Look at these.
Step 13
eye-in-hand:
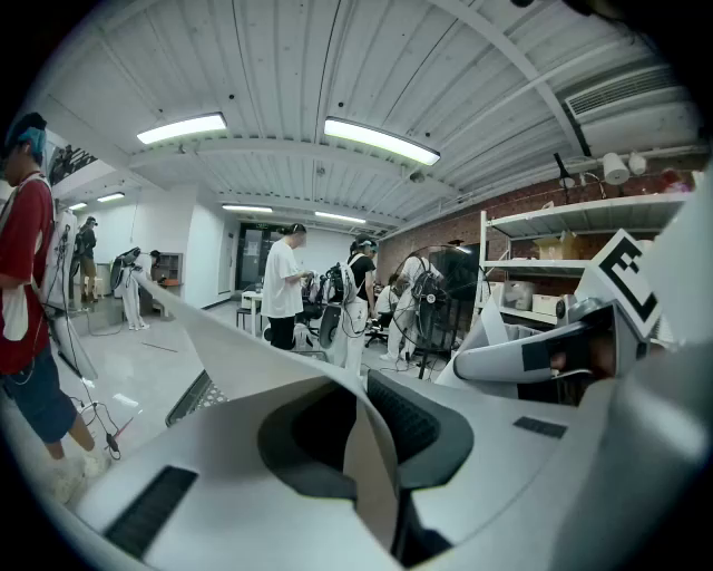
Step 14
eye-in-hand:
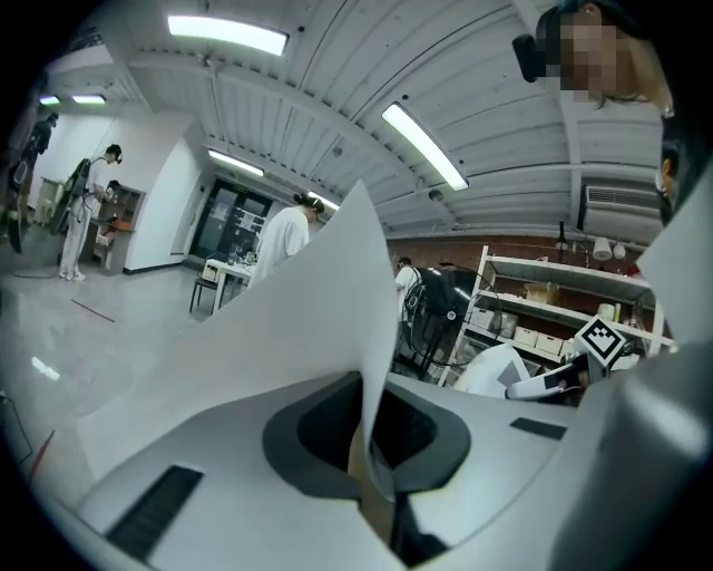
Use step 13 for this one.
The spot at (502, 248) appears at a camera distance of 1.69 m.
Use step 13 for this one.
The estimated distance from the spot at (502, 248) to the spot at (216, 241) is 5.81 m.
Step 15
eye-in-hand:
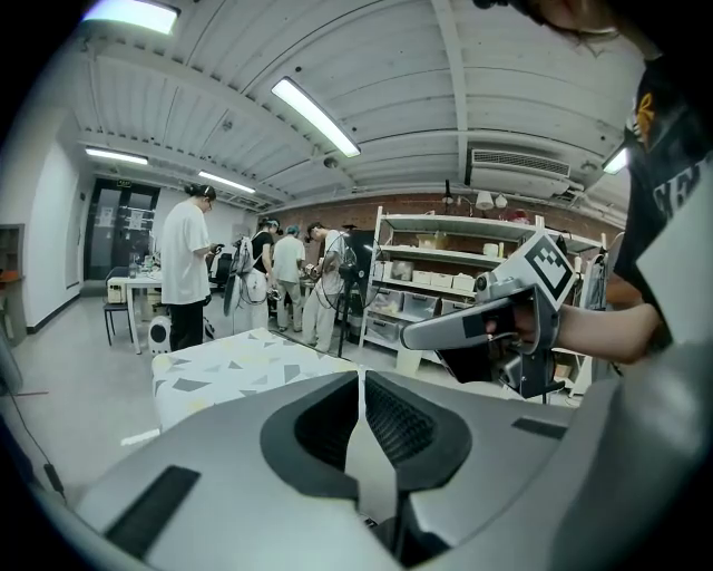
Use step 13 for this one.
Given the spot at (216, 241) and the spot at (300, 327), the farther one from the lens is the spot at (216, 241).
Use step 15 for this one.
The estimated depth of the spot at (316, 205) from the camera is 3.58 m.
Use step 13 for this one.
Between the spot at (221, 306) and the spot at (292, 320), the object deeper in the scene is the spot at (221, 306).
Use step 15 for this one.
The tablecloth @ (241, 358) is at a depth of 0.56 m.
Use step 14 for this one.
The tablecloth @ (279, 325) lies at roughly 0.09 m from the camera.
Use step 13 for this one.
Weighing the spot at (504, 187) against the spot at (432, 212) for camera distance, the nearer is the spot at (504, 187).
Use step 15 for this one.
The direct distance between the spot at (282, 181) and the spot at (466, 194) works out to 3.65 m.
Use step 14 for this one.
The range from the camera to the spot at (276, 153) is 2.53 m.
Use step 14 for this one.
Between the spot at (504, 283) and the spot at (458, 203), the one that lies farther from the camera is the spot at (458, 203).
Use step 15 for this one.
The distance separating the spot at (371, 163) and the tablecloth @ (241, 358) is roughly 3.06 m.
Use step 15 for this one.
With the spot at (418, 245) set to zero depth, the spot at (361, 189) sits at 0.43 m.
